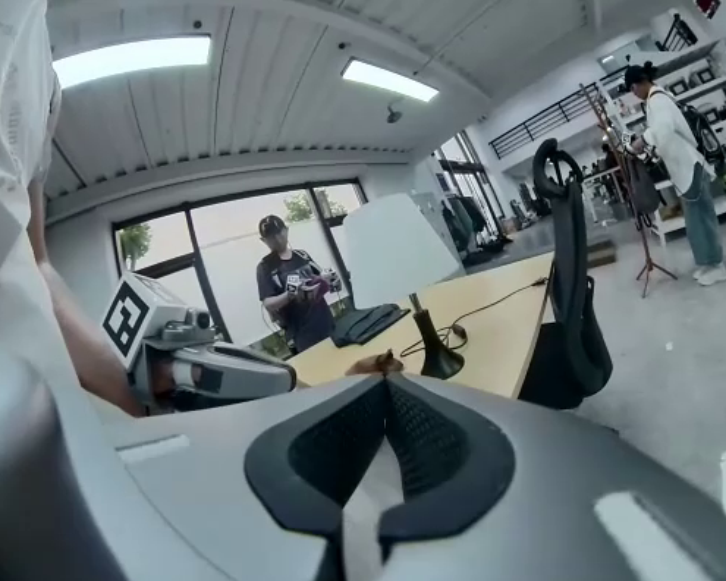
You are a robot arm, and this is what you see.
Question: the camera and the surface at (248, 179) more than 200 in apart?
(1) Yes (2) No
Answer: 2

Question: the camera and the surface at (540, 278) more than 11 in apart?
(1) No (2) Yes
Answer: 2

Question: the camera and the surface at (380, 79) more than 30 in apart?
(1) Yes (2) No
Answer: 1

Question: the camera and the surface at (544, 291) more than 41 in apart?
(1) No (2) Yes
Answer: 1

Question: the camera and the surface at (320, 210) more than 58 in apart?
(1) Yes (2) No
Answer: 1

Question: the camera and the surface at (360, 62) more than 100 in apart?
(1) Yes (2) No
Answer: 2

